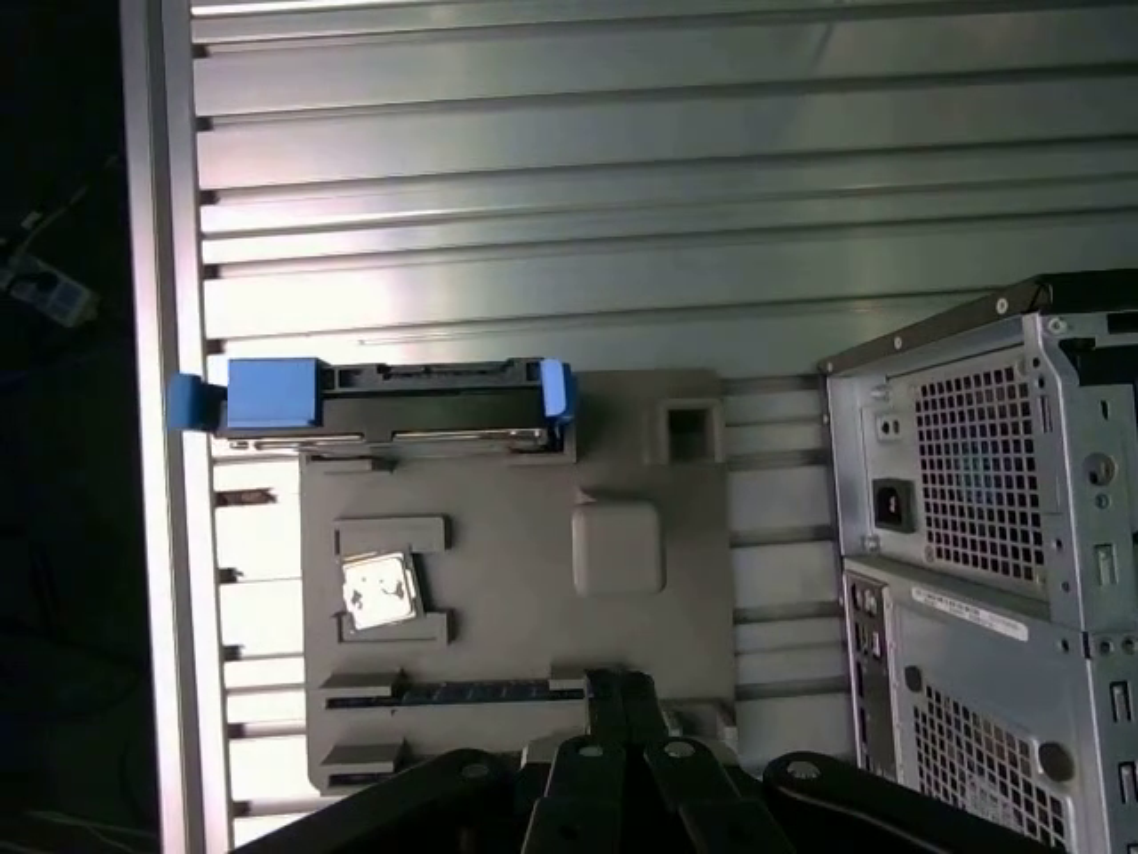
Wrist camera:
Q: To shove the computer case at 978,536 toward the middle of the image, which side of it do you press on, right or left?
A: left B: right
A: B
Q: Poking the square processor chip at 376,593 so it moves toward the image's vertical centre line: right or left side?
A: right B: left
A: B
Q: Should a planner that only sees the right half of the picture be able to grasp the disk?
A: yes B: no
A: B
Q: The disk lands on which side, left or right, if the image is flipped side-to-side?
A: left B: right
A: B
